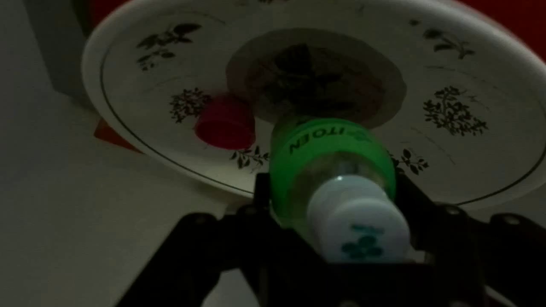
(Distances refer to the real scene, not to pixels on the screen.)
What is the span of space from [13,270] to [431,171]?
1.852 ft

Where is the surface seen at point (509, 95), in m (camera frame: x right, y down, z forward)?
(0.142, -0.036, 0.188)

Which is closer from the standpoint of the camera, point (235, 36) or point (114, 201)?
point (235, 36)

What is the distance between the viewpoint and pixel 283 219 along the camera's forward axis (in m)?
0.15

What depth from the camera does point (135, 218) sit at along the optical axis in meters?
0.50

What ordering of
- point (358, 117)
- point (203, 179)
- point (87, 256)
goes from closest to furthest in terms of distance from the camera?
1. point (358, 117)
2. point (203, 179)
3. point (87, 256)

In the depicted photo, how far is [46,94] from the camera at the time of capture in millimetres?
459

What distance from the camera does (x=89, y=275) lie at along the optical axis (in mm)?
479

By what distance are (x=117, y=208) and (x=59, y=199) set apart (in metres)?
0.08

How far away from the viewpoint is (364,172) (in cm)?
13.8

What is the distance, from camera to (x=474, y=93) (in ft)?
0.69

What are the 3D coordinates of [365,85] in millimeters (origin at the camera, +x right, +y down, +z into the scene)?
(74, -56, 252)

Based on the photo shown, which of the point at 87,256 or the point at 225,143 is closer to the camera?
the point at 225,143

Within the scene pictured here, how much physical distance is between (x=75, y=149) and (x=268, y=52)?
38.2 cm

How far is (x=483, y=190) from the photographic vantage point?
0.26 m

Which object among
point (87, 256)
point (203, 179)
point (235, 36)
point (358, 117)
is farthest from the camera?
point (87, 256)

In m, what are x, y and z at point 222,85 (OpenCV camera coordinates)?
(-0.048, -0.064, 0.291)

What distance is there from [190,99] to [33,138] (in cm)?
30.8

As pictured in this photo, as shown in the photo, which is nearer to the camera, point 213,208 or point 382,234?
point 382,234

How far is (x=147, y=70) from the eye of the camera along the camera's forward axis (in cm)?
24.8

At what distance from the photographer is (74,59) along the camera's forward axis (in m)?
0.34

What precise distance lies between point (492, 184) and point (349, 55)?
6.14 inches

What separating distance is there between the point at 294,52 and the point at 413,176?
0.619 ft
